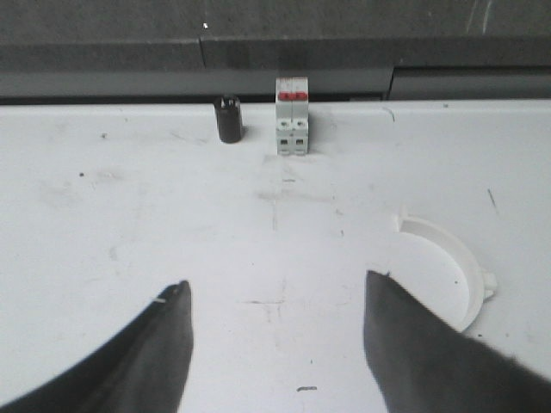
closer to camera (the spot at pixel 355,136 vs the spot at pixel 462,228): The spot at pixel 462,228.
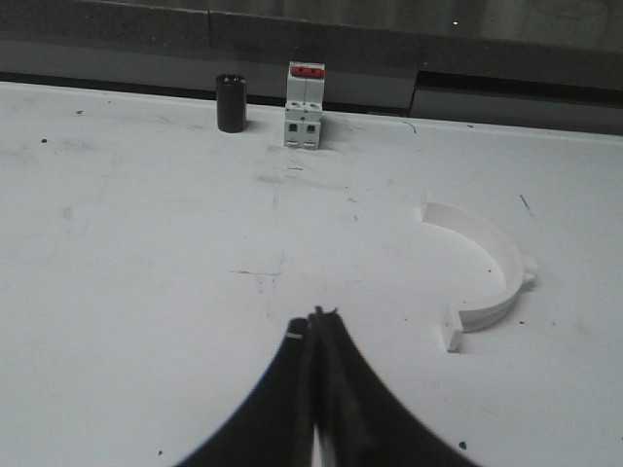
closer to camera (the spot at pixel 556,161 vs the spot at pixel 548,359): The spot at pixel 548,359.
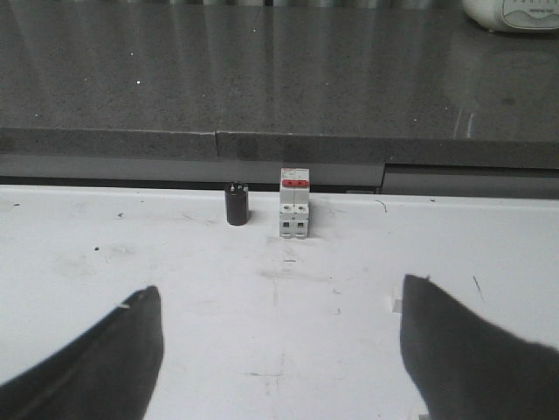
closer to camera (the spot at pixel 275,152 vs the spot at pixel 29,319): The spot at pixel 29,319.
